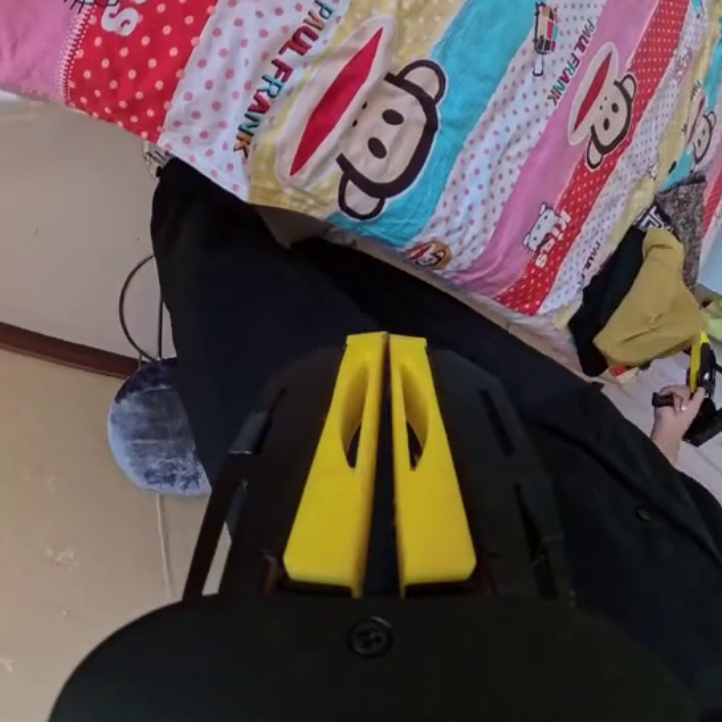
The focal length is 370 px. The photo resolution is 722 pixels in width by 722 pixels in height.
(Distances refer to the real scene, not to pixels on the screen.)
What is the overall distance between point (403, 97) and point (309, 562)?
406mm

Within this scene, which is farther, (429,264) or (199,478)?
(199,478)

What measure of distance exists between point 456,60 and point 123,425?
2.250 feet

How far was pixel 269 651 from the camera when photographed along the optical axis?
0.046 m

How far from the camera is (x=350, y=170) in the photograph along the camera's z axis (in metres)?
0.349

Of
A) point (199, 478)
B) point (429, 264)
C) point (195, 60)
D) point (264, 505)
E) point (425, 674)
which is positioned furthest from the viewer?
point (199, 478)

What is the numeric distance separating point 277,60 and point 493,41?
25.8cm

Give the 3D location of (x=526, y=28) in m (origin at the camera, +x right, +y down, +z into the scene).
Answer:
(0.198, -0.410, 0.316)

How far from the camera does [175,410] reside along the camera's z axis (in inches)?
22.03

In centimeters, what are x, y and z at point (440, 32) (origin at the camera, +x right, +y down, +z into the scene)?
(7.8, -34.5, 29.3)

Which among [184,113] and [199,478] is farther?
[199,478]

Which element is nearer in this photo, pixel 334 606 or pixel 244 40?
pixel 334 606

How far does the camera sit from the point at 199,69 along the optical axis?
237mm

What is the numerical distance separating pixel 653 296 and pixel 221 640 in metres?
0.811

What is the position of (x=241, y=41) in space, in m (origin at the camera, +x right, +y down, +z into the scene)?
(-0.105, -0.264, 0.233)

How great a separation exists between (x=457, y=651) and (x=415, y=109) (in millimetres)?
426

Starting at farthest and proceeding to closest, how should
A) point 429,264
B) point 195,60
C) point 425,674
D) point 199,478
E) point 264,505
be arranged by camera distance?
point 199,478
point 429,264
point 195,60
point 264,505
point 425,674

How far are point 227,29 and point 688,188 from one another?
0.993 m

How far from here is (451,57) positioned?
0.314m

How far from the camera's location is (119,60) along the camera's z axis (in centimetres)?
20.6

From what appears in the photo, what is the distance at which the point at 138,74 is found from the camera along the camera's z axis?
221 mm

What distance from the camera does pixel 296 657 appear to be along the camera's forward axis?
45mm

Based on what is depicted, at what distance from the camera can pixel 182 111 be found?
10.24 inches
